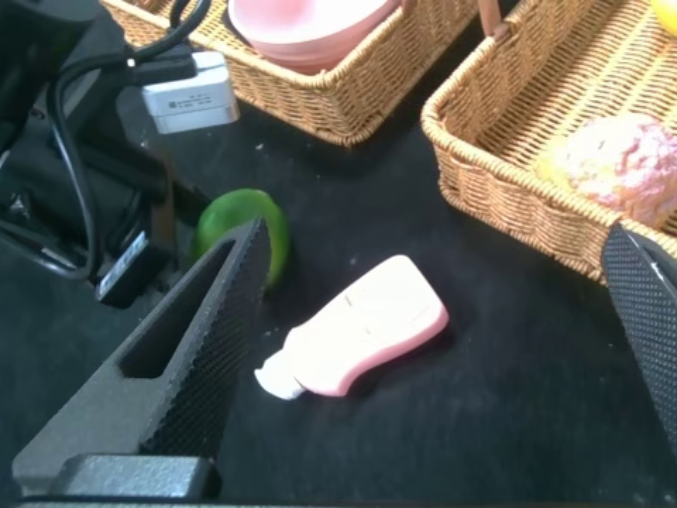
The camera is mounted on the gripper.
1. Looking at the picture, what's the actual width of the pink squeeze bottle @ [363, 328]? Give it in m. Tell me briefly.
Best guess: 0.046 meters.
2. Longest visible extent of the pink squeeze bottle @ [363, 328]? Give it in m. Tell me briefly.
Roughly 0.113 meters.
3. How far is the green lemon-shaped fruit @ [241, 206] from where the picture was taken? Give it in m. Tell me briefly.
Around 0.296 meters.
